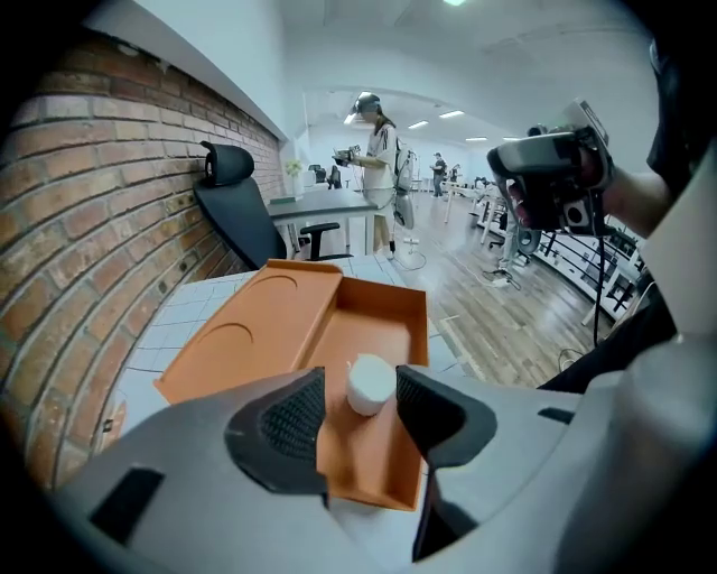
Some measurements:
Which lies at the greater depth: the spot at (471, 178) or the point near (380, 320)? the spot at (471, 178)
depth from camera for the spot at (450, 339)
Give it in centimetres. 109 cm
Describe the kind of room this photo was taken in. It is a large, bright indoor workspace with a wood-look floor and white ceiling.
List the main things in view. Gripper jaws, orange box, white round object, black office chair, desk, brick wall, people, handheld device
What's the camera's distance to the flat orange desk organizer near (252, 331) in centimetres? 17 cm
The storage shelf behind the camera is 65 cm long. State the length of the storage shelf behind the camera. The storage shelf behind the camera is 65 cm long.
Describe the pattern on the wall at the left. The wall has rows of reddish-brown bricks separated by pale mortar lines.
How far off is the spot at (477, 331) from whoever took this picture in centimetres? 112 cm
